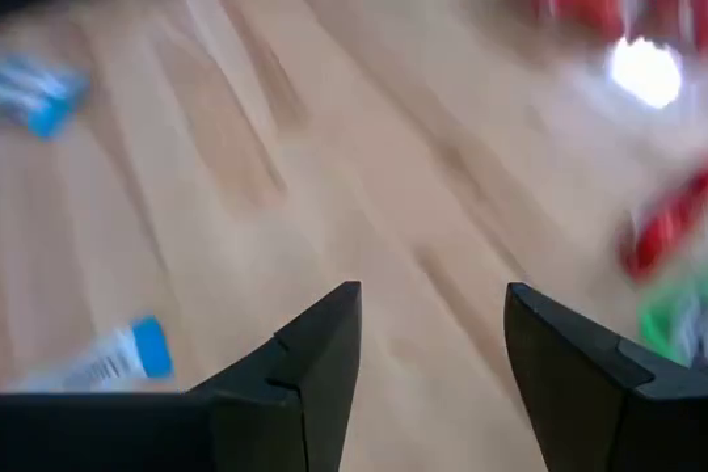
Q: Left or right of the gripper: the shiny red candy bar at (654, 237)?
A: right
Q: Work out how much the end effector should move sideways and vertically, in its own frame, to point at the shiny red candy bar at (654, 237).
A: You'd move 12.2 cm to the right and 2.6 cm down.
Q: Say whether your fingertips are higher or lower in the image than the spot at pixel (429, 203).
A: The fingertips are lower in the image.
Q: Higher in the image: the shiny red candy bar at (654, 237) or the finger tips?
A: The shiny red candy bar at (654, 237) is higher in the image.
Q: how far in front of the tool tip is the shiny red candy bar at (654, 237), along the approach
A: Looks like 11.5 cm.
